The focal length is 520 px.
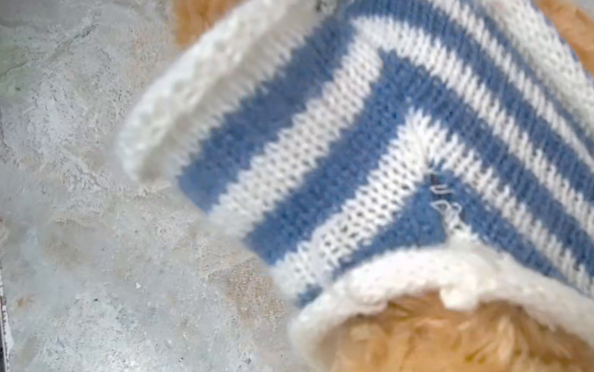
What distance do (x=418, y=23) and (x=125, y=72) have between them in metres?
0.299

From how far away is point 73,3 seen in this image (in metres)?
0.418

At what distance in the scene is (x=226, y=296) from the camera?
0.291m

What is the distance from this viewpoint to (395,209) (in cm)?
10.3

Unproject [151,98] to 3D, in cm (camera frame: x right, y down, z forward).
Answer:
(-2.7, -1.6, 11.8)

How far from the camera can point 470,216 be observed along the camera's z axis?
0.320ft

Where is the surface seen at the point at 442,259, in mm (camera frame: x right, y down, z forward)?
(28, 13, 95)

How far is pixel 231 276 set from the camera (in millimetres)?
295

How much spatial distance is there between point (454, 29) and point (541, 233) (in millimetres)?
46

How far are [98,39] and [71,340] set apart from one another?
0.626ft

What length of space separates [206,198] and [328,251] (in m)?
0.028

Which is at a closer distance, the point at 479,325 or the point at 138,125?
the point at 479,325

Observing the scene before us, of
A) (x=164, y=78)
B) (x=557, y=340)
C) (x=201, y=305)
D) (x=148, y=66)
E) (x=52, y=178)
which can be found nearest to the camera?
(x=557, y=340)

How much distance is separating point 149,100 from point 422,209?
5.9 centimetres

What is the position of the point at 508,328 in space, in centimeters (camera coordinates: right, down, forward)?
(3.8, 2.4, 8.7)

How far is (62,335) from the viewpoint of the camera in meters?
0.299

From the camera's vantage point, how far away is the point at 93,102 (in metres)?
0.371

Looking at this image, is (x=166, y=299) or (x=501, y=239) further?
(x=166, y=299)

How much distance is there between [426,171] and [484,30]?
0.037 meters

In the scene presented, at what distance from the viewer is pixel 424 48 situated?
10.8cm

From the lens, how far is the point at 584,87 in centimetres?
11.3

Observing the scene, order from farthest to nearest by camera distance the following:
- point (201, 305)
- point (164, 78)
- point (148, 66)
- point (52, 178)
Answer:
1. point (148, 66)
2. point (52, 178)
3. point (201, 305)
4. point (164, 78)
